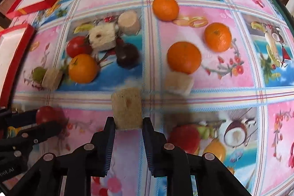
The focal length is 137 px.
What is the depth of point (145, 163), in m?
0.123
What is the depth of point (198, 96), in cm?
13.1
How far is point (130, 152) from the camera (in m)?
0.130
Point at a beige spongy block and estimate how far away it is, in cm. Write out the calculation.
Location: (127, 111)
Edge pixels: (125, 87), (128, 129)
Apparent span = √((128 − 125)² + (129 − 87)²) = 42 px
Physical span ≈ 3.6 cm
Depth = focal length × physical span / apparent span = 137 × 3.6 / 42 = 11.7 cm
